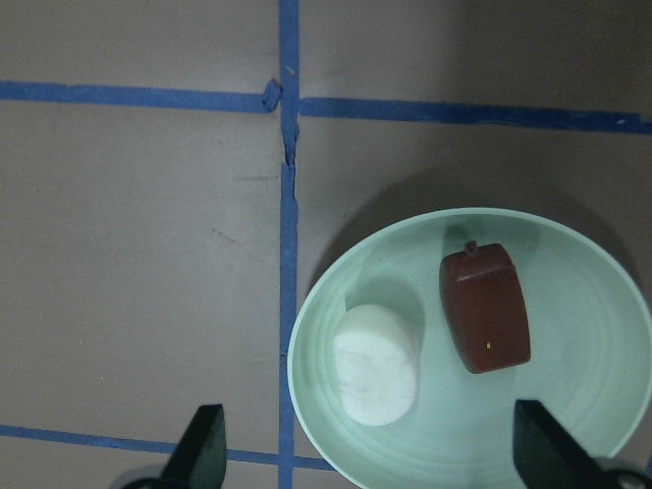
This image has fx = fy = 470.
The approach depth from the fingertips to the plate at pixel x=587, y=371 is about 0.11 m.
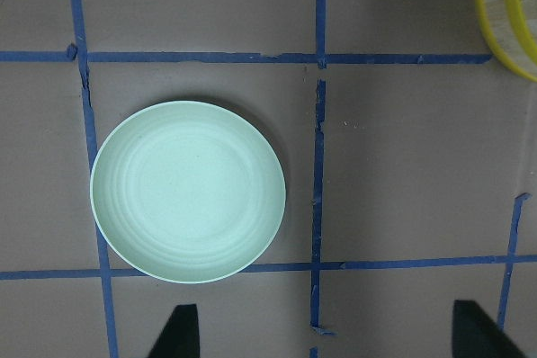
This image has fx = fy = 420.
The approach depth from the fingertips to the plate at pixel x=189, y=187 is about 0.30 m.
